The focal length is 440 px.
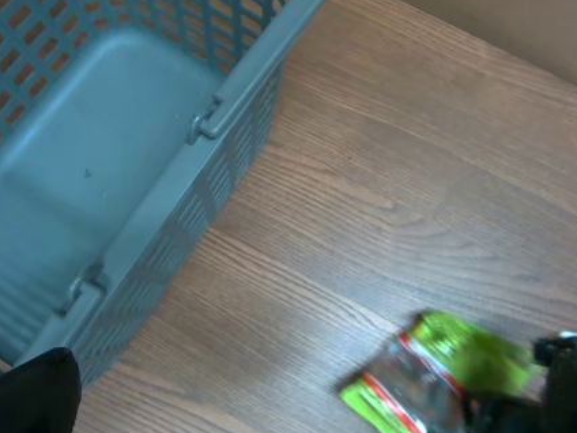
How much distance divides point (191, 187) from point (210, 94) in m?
0.324

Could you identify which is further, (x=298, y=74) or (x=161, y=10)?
(x=298, y=74)

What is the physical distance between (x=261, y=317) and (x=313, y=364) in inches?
2.89

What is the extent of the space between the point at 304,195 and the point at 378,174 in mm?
92

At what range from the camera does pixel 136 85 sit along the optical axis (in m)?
0.521

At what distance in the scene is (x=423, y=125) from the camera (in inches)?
20.90

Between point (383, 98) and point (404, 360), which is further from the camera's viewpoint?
point (383, 98)

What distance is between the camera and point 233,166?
37.7 centimetres

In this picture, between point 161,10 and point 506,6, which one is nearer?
point 161,10

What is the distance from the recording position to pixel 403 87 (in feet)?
1.779

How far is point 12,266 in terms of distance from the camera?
0.472m

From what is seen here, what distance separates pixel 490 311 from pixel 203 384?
0.321 meters

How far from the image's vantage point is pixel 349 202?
0.508 m

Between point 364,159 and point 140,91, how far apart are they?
27.2cm

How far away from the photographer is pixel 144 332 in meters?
0.473

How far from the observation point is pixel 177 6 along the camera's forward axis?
1.440 feet

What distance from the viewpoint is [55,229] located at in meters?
0.482

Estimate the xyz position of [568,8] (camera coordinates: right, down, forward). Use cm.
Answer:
(31.1, -23.1, 47.5)

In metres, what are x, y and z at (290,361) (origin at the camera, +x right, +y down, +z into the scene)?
(0.003, 0.153, 0.467)

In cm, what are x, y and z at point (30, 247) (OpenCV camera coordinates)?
(-27.3, 3.3, 47.7)

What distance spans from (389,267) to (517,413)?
0.192 meters
